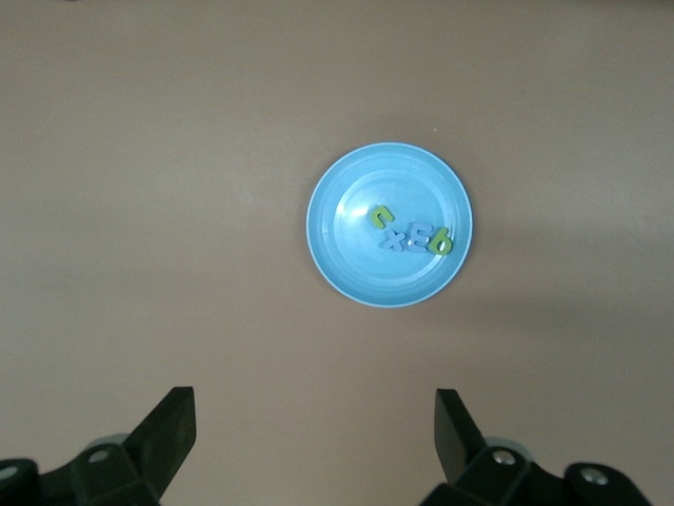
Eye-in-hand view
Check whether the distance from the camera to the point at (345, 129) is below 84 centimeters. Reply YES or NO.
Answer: YES
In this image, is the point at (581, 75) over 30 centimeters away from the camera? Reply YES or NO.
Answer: YES
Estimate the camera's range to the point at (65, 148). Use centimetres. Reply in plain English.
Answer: It's 56.2 centimeters away.
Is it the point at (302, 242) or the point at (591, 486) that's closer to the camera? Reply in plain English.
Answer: the point at (591, 486)
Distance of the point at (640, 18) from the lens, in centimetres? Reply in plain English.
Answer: Roughly 45.9 centimeters.
